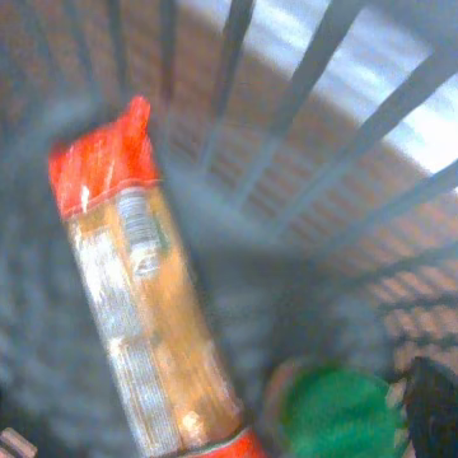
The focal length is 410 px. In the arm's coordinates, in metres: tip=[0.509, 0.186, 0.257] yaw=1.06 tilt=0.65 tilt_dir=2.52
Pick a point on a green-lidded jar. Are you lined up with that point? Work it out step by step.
Green-lidded jar: at (333, 417)
Spot straight below the gripper: (184, 340)
Error right in the image ~ 0.086 m
Error up in the image ~ -0.041 m
Image right, in the arm's axes = (cos(yaw), sin(yaw)) = (cos(1.06), sin(1.06)) = (0.489, 0.872)
Image up, in the arm's axes = (-sin(yaw), cos(yaw)) = (-0.872, 0.489)
Move = error right * image right + error up * image up = 0.086 * (0.489, 0.872) + (-0.041) * (-0.872, 0.489) = (0.078, 0.055) m
Target = tip + move = (0.509, 0.186) + (0.078, 0.055) = (0.587, 0.241) m
Length of the move = sqrt(0.078**2 + 0.055**2) = 0.095 m
Lined up (within 0.02 m)? 0.095 >= 0.02, so no
